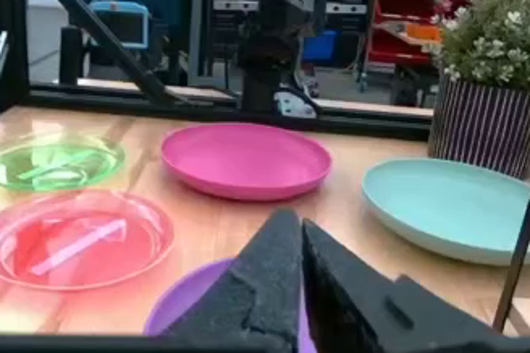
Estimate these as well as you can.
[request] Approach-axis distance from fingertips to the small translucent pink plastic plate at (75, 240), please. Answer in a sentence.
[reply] The small translucent pink plastic plate at (75, 240) lies ahead of the gripper tips, along the gripper axis, by 28 cm.
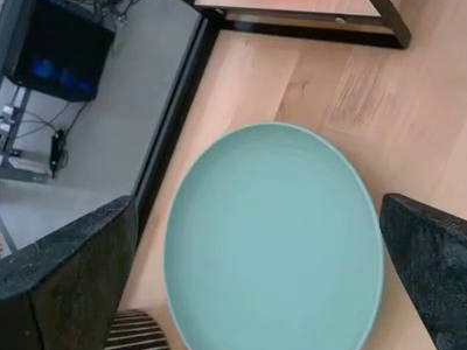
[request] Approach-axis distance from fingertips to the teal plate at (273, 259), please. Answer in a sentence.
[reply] The teal plate at (273, 259) lies ahead of the gripper tips, along the gripper axis, by 15 cm.
